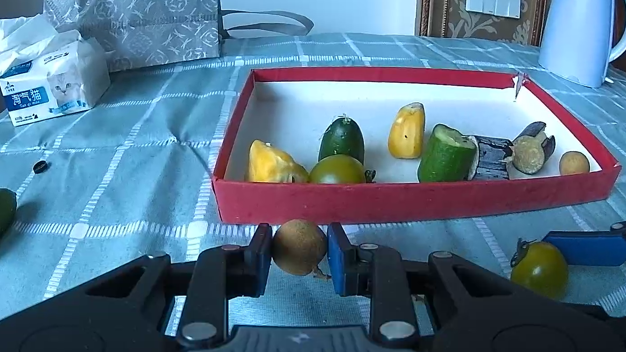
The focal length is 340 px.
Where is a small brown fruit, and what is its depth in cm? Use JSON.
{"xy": [299, 247], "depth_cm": 13.5}
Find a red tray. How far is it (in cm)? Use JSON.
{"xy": [416, 200], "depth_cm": 18.4}
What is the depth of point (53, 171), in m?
0.243
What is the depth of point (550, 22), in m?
0.471
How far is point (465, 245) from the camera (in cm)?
17.9
